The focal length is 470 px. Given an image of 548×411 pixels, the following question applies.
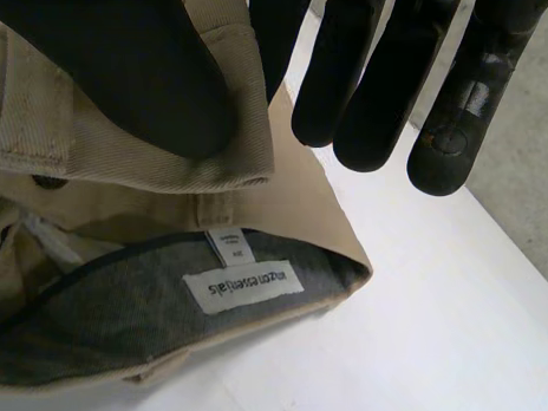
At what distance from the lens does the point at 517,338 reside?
1.581 ft

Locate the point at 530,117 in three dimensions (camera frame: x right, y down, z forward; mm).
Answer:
(336, -115, 585)

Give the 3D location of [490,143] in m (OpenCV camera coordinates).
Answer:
(0.296, -0.085, 0.617)

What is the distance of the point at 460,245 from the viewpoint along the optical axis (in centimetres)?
53.0

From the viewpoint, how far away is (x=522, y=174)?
0.608 m

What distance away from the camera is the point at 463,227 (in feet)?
1.860

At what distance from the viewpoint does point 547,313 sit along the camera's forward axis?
0.566 m

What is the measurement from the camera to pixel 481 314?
0.464 metres

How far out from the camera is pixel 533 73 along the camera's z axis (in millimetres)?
570

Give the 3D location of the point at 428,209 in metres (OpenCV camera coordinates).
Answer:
(0.179, 0.005, 0.534)

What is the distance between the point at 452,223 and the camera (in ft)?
1.819

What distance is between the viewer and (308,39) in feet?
2.058
